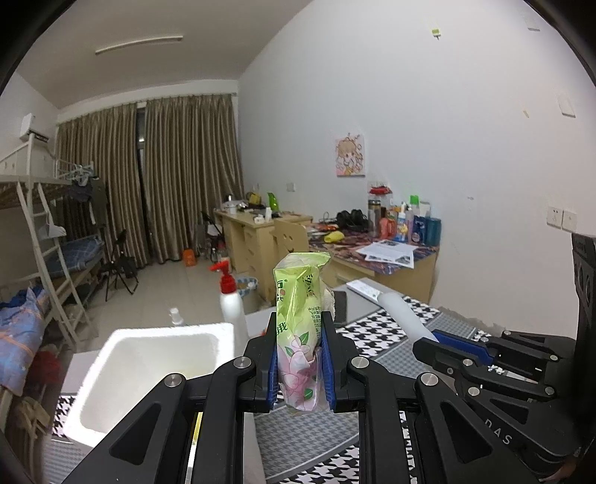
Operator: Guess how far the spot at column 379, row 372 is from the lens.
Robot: 7.0 centimetres
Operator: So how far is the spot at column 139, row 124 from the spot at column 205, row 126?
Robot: 112.2 centimetres
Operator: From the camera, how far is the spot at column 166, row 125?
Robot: 260.4 centimetres
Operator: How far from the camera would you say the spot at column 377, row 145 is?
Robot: 124.7 centimetres
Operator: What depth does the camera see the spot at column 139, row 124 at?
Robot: 243.4 centimetres
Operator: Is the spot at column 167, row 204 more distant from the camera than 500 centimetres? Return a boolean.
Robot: false
